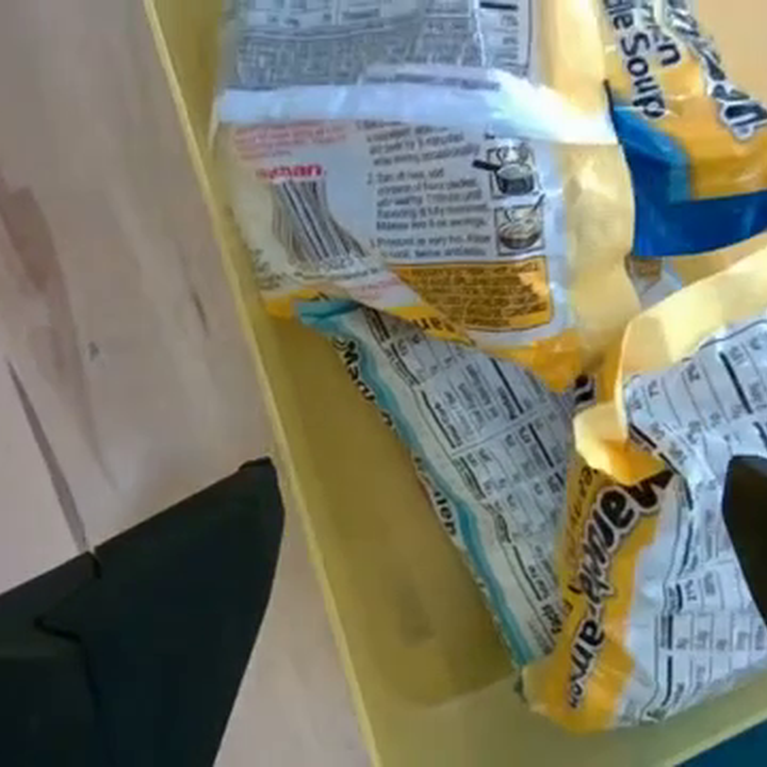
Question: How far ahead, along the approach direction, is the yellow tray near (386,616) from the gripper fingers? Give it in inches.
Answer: ~3.2 in.

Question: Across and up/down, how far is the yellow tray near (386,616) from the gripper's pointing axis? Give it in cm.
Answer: 3.2 cm left, 9.1 cm down.

